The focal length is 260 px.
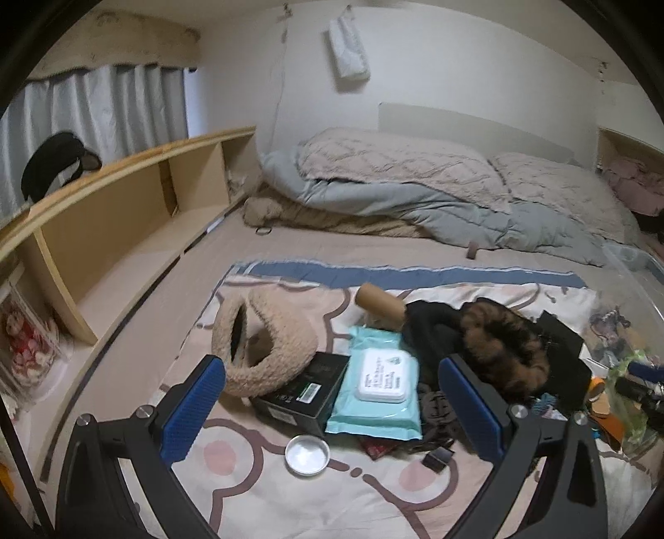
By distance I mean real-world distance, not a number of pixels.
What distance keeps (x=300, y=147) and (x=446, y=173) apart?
0.486m

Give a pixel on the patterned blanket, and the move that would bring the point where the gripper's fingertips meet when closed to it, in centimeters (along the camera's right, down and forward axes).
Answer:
(257, 489), offset (-8.0, 19.4, 7.7)

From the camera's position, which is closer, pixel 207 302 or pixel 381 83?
pixel 207 302

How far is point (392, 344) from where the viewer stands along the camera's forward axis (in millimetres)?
318

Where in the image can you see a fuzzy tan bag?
(266, 344)

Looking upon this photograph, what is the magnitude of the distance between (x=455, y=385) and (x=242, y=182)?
1.206 metres

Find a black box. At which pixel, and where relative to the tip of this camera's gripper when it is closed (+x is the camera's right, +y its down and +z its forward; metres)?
(303, 394), offset (-0.029, 0.088, 0.136)

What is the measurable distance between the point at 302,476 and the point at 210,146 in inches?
37.88

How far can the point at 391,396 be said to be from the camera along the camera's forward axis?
0.858ft

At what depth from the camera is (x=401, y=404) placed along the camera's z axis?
256 millimetres

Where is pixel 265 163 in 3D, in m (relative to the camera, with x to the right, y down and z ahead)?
(-0.179, -0.340, 0.646)

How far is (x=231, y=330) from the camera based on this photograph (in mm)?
294

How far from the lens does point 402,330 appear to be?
1.073ft

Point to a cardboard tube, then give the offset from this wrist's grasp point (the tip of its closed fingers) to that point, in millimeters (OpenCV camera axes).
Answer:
[382,307], offset (78, -1, 241)

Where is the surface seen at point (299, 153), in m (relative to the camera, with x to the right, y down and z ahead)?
(-0.100, -0.431, 0.754)

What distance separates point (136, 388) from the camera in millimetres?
287

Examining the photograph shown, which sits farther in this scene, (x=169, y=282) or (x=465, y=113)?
(x=465, y=113)

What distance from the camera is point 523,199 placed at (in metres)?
0.650

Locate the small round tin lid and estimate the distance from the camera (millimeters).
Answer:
[307,455], 251 millimeters

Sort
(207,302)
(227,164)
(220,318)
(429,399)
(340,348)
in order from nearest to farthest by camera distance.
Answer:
(429,399), (220,318), (340,348), (207,302), (227,164)

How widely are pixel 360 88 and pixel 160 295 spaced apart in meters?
1.086

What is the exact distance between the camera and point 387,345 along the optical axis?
318 mm

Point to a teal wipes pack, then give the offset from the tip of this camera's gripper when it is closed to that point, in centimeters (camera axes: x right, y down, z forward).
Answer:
(380, 390), offset (5.8, 8.5, 13.9)
